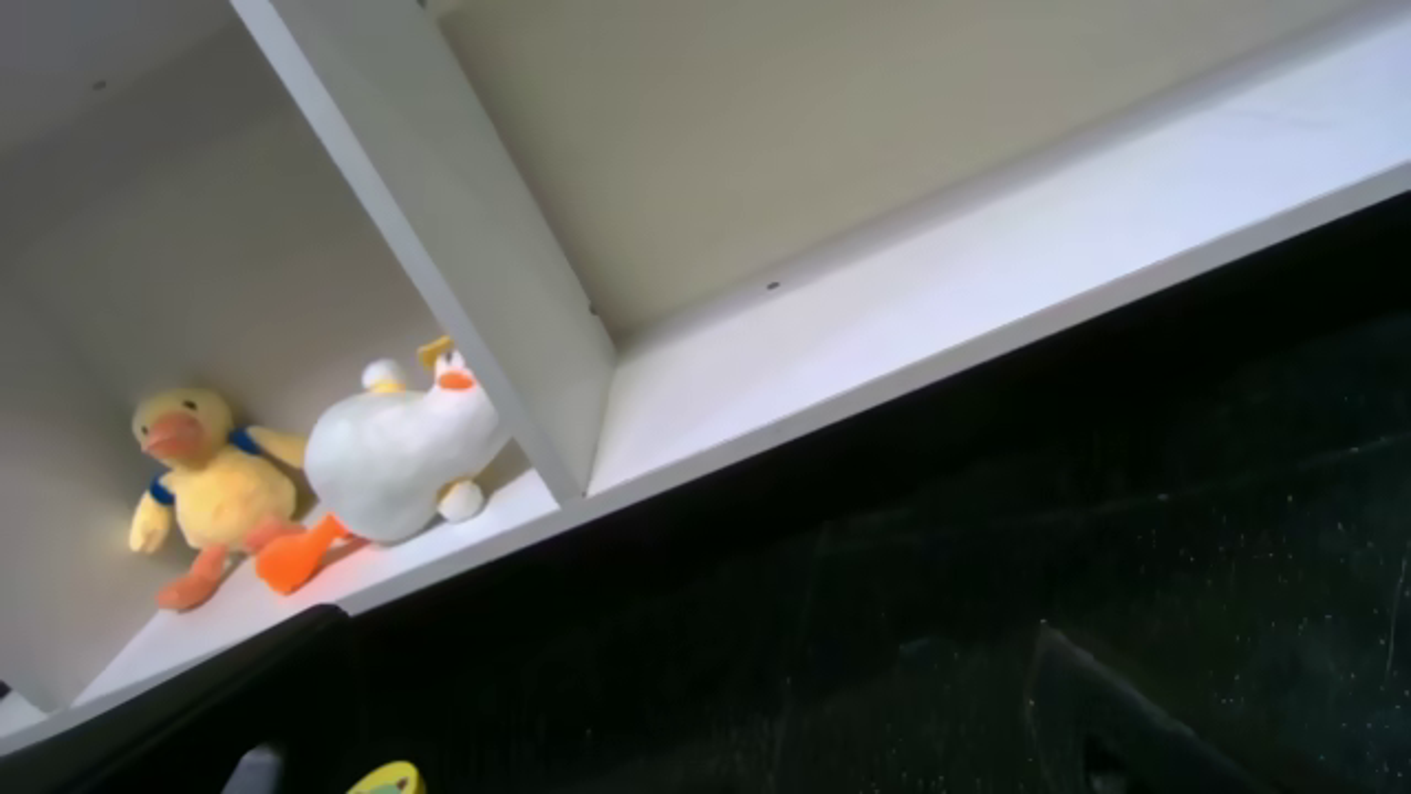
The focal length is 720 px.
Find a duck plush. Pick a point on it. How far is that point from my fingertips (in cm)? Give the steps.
Where the fingertips would meet: pixel (703, 626), depth ~ 9.9 cm
Duck plush: pixel (228, 497), depth ~ 45.3 cm
Ahead = object depth - fingertip depth = 45.3 - 9.9 = 35.4 cm
Right of the fingertips ~ -29.9 cm
Down from the fingertips ~ 2.8 cm
Straight-line distance = sqrt(ahead**2 + right**2 + down**2) = sqrt(35.4**2 + (-29.9)**2 + 2.8**2) = 46.4 cm
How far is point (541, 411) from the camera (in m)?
0.332
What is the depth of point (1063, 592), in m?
0.289
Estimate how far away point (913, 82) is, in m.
0.452
